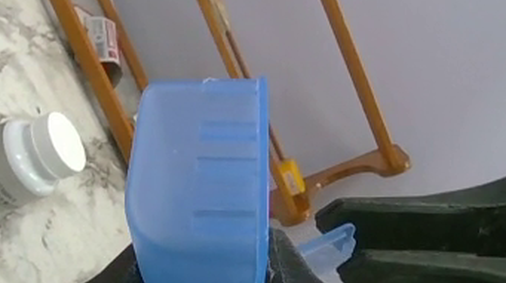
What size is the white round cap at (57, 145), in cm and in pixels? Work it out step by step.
Physical size ~ 3.6 cm
Edge pixels: (43, 116), (71, 173)
Apparent size = sqrt((71 - 43)**2 + (173 - 116)**2) = 64 px
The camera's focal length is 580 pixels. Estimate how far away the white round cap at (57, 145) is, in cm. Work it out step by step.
Distance from the camera = focal length * physical size / apparent size = 580 * 3.6 / 64 = 32.6 cm
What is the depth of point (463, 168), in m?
0.801
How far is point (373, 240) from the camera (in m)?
0.221
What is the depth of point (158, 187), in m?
0.095
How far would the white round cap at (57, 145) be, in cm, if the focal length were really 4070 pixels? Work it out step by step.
Distance from the camera = focal length * physical size / apparent size = 4070 * 3.6 / 64 = 228.9 cm
